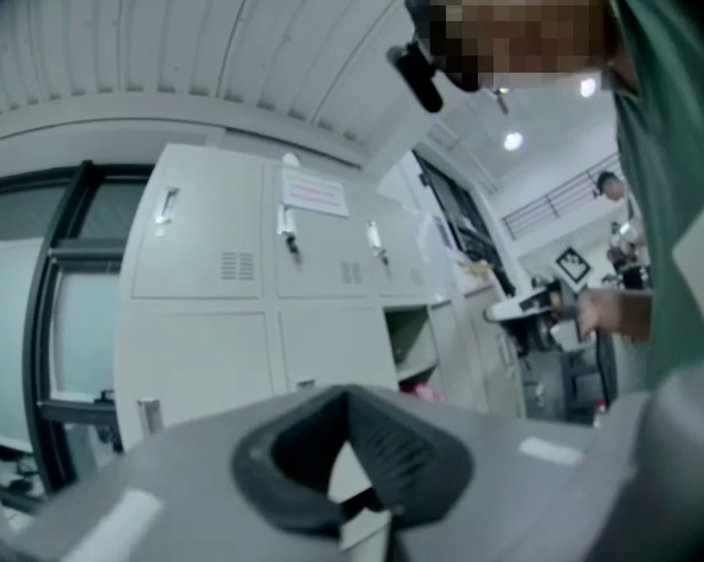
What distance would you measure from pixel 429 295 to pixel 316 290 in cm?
45.0

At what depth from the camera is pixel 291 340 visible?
15.32 inches

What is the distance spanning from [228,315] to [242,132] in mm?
1449

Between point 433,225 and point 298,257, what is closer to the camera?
point 298,257

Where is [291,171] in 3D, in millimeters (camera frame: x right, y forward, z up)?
(-186, 568, 348)

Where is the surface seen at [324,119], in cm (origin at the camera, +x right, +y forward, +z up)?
(-20.4, 134.3, 129.8)

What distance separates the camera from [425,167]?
390.9 cm

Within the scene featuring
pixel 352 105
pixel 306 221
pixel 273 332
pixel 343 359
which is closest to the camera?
pixel 273 332

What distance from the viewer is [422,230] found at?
1040 mm

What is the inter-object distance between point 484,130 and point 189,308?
19.944 ft

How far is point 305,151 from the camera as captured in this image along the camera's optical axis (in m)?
1.36

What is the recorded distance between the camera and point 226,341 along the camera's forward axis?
0.32 meters

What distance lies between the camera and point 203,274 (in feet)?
1.10

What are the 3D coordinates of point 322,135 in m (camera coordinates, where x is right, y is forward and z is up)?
(-0.222, 1.356, 1.143)

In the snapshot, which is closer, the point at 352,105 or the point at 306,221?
the point at 306,221

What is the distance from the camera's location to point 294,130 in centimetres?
120.8

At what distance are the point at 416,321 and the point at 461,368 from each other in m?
0.24

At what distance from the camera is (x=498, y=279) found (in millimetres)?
1530

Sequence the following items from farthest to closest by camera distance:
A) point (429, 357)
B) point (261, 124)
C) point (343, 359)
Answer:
point (261, 124), point (429, 357), point (343, 359)

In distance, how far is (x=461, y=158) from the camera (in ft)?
14.12

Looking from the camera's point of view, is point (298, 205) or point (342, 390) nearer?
point (342, 390)

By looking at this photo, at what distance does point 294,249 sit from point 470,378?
2.359 ft

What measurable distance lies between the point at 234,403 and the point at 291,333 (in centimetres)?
17.4
